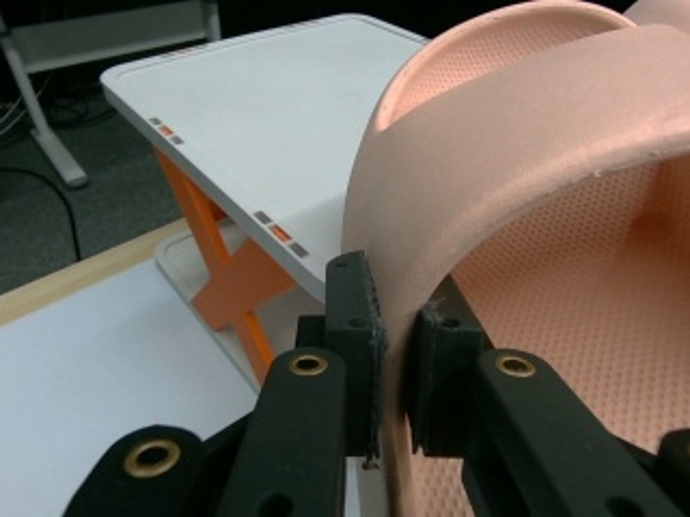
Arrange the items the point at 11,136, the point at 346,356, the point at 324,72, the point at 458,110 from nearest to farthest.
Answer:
the point at 346,356 < the point at 458,110 < the point at 324,72 < the point at 11,136

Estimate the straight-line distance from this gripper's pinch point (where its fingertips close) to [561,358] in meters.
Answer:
0.093

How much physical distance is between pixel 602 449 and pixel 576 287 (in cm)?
14.0

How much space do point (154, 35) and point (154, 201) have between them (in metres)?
0.760

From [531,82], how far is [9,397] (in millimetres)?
379

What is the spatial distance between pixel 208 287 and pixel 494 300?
203 mm

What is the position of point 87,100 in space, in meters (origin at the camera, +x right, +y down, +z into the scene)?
(-1.111, -0.684, 1.999)

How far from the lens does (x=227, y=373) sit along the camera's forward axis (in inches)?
13.74

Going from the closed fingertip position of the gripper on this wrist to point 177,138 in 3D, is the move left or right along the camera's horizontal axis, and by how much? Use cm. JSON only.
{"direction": "left", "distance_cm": 9.9}

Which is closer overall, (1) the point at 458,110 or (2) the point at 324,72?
(1) the point at 458,110

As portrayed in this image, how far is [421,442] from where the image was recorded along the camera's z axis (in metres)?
0.083

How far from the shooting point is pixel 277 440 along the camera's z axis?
0.056 metres

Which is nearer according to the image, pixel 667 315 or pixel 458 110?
pixel 458 110

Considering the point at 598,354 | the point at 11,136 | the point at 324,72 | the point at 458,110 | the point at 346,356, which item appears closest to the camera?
the point at 346,356

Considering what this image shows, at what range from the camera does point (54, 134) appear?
1.735 m

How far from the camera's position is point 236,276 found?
0.265 meters

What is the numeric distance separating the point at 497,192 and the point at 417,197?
0.019 metres

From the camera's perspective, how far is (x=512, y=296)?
179 millimetres

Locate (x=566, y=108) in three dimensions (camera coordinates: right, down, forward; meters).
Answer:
(0.039, -0.026, 0.082)

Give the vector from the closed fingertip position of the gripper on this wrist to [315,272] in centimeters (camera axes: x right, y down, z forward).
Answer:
(-2.0, -0.2, 7.4)

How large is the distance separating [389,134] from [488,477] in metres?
0.087

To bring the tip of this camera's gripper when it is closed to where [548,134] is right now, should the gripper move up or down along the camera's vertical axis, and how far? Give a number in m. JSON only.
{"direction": "up", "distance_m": 0.028}

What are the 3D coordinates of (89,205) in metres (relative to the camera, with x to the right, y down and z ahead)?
(-0.834, -0.173, 1.515)

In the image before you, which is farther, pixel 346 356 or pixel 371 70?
pixel 371 70

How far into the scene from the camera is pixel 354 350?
0.253 feet

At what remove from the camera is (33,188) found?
1.558m

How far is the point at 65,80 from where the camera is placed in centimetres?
197.9
